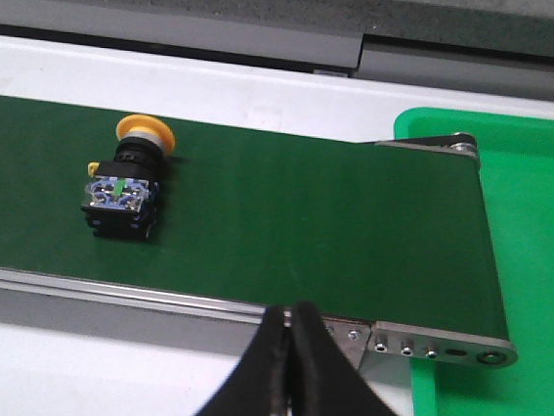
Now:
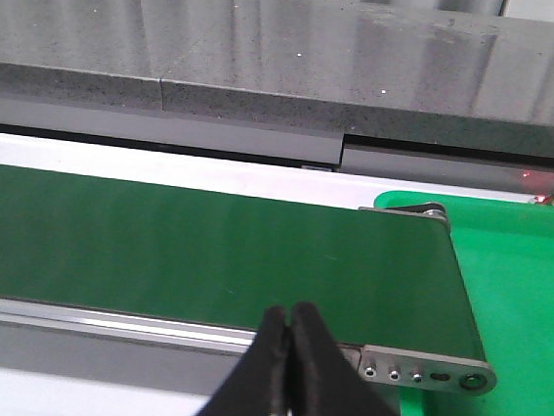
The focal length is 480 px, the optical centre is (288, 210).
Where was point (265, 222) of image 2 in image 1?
[269, 163]
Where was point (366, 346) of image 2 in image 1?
[378, 323]
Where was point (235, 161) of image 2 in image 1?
[238, 66]
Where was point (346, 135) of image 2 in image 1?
[366, 35]
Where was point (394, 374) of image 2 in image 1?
[406, 350]
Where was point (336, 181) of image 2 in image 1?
[353, 91]
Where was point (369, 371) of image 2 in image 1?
[380, 347]
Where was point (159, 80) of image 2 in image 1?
out of view
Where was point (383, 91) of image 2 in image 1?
out of view
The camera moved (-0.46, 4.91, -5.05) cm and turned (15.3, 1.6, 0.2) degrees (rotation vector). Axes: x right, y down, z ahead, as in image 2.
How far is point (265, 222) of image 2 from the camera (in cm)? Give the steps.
Same point in image 1: (269, 163)
Lens distortion: small
Without the rotation = (269, 163) rotated by (-15.3, -1.6, -0.2) degrees = (255, 292)
Disparity in y = 292 − 222 = 70 px
Pixels from centre = 292 − 210 = 82 px
Depth = (focal length × move down − pixels from centre × move ahead) / disparity = (480 × 4.91 − 82 × (-5.05)) / 70 = (2356.8 − (-414.1)) / 70 = 2770.9 / 70 = 39.6 cm
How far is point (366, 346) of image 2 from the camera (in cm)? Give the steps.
Same point in image 1: (378, 323)
Lens distortion: small
Without the rotation = (378, 323) rotated by (-15.3, -1.6, -0.2) degrees = (374, 470)
Disparity in y = 470 − 346 = 124 px
Pixels from centre = 470 − 210 = 260 px
Depth = (focal length × move down − pixels from centre × move ahead) / disparity = (480 × 4.91 − 260 × (-5.05)) / 124 = (2356.8 − (-1313)) / 124 = 3669.8 / 124 = 29.6 cm
